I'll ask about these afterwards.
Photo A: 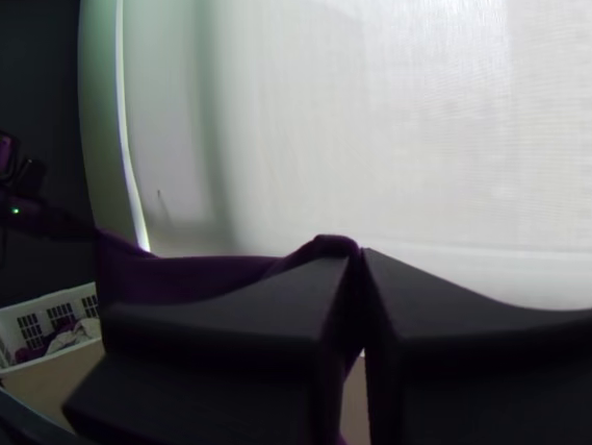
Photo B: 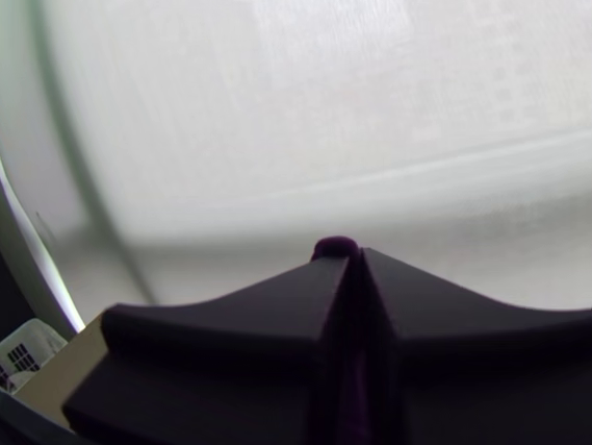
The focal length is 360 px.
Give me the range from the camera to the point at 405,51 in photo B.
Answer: The point at 405,51 in photo B is at a depth of 34.4 cm.
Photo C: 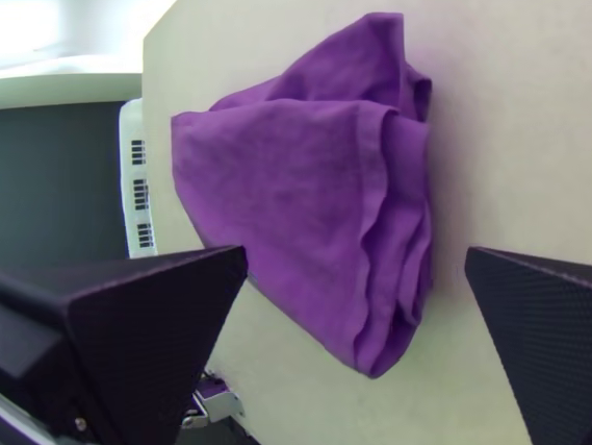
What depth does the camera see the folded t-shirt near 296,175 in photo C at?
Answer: Measured from the camera, the folded t-shirt near 296,175 in photo C is 18.9 cm away.
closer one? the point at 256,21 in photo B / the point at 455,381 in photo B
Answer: Of the point at 256,21 in photo B and the point at 455,381 in photo B, the camera is closer to the point at 455,381 in photo B.
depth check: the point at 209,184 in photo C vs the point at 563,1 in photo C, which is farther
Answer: Of the point at 209,184 in photo C and the point at 563,1 in photo C, the camera is farther from the point at 209,184 in photo C.
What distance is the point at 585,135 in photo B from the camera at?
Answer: The photo places the point at 585,135 in photo B at a depth of 30.1 cm.
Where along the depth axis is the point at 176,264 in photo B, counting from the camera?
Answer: Along the camera's viewing axis, the point at 176,264 in photo B is 67.6 cm out.
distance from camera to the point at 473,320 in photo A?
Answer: The depth of the point at 473,320 in photo A is 4.5 cm.
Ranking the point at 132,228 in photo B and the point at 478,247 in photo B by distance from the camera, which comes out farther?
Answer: Of the point at 132,228 in photo B and the point at 478,247 in photo B, the more remote from the camera is the point at 132,228 in photo B.
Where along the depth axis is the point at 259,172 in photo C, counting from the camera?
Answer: Along the camera's viewing axis, the point at 259,172 in photo C is 20.8 cm out.
